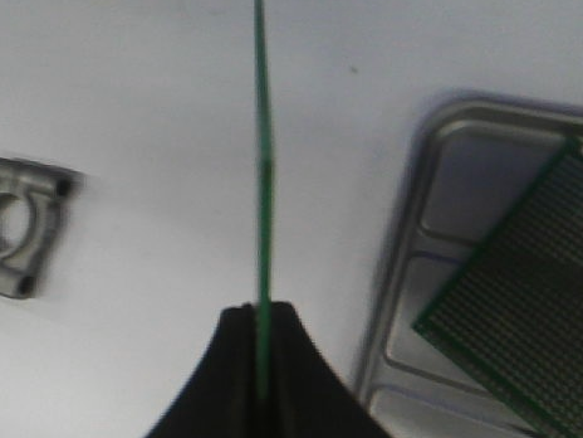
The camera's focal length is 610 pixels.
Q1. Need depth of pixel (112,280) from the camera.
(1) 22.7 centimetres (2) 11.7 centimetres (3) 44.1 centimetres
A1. (1)

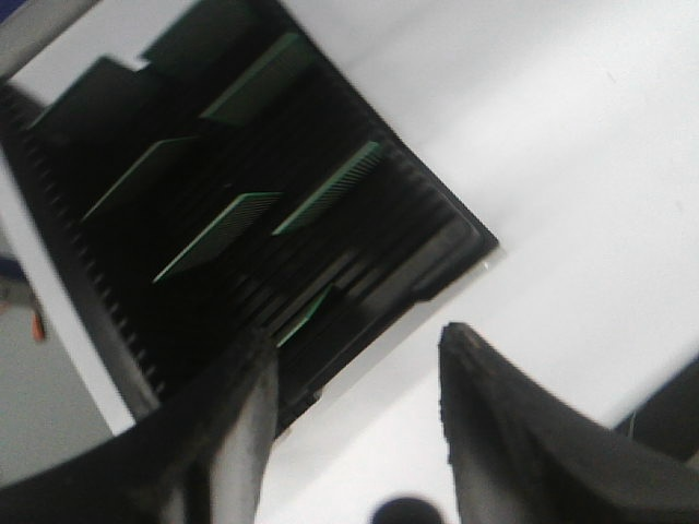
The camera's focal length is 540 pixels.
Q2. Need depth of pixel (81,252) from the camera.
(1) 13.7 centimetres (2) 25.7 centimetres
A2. (2)

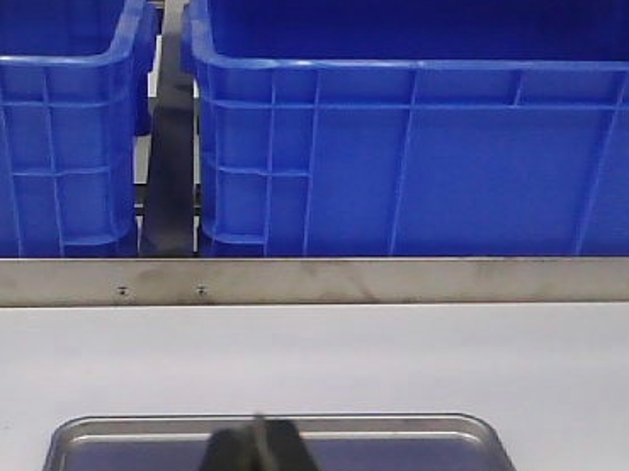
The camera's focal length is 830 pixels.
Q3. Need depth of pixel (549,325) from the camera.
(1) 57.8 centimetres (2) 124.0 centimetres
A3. (1)

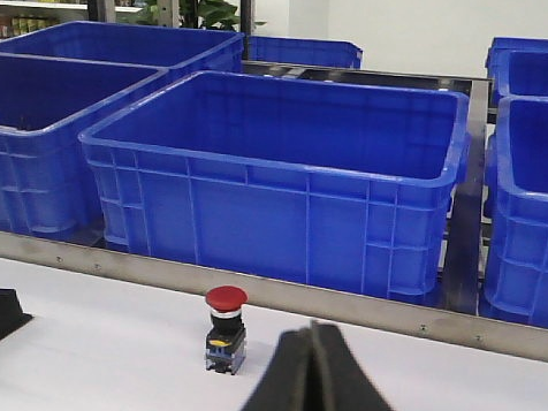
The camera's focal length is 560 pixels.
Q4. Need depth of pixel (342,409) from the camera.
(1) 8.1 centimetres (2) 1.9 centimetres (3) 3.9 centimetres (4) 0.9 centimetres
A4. (1)

